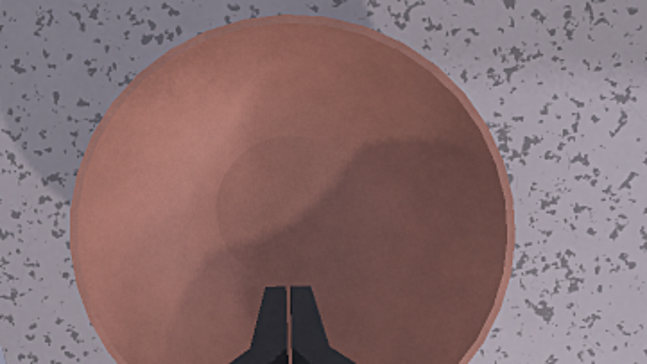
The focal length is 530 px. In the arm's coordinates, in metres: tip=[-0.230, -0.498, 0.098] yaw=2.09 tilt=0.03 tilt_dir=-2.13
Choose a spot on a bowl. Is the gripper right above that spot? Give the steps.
Bowl: at (293, 201)
Where the gripper would land: (289, 200)
Error right in the picture: about 0.001 m
Error up in the picture: about 0.000 m
Picture right, in the arm's axes = (cos(yaw), sin(yaw)) = (cos(2.09), sin(2.09)) = (-0.496, 0.868)
Picture up, in the arm's axes = (-sin(yaw), cos(yaw)) = (-0.868, -0.496)
Move = error right * picture right + error up * picture up = 0.001 * (-0.496, 0.868) + 0.000 * (-0.868, -0.496) = (0.000, 0.001) m
Target = tip + move = (-0.230, -0.498) + (0.000, 0.001) = (-0.230, -0.497) m
Distance to move = sqrt(0.000^2 + 0.001^2) = 0.001 m
Lined up (within 0.02 m)? 0.001 < 0.02, so yes
